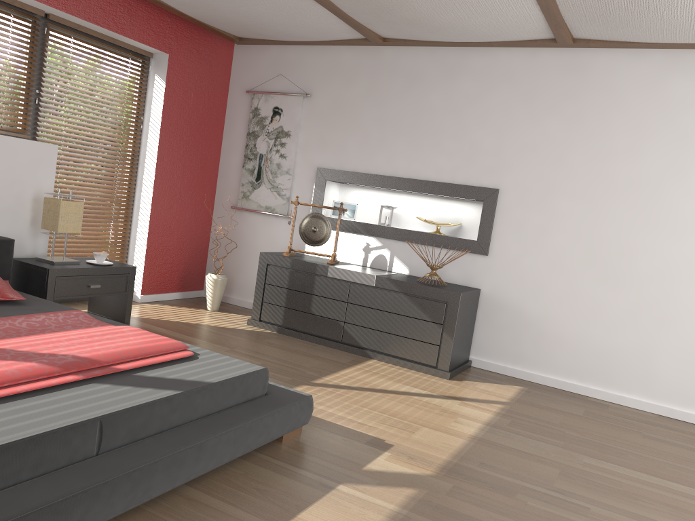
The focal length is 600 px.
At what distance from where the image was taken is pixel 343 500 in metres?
2.23

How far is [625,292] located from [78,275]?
12.1ft

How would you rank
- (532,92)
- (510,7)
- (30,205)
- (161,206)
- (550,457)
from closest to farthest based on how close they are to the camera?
(550,457)
(510,7)
(30,205)
(532,92)
(161,206)

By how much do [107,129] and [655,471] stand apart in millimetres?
4409

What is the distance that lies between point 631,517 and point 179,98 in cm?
449

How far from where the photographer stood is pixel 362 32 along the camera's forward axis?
4451mm

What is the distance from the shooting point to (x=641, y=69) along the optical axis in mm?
4084

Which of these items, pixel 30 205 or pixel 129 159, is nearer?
pixel 30 205

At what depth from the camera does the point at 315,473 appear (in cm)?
242

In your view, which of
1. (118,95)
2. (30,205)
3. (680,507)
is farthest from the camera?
(118,95)

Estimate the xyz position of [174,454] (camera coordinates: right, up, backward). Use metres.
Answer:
(-0.58, -0.65, -2.00)

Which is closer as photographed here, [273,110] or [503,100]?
[503,100]

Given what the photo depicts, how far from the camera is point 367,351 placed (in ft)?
14.5

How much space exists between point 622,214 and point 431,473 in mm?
2511

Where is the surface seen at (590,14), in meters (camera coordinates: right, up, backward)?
(1.38, 1.39, -3.41)

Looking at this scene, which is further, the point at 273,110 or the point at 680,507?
the point at 273,110

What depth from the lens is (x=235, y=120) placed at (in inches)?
223

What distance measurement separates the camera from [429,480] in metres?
2.51

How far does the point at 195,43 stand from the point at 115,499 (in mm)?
4359

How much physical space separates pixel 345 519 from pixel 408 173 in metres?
3.25

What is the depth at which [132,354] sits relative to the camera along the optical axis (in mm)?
2465

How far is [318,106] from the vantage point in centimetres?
525

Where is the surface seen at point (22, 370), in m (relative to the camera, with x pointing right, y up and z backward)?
(-1.12, -0.38, -2.07)
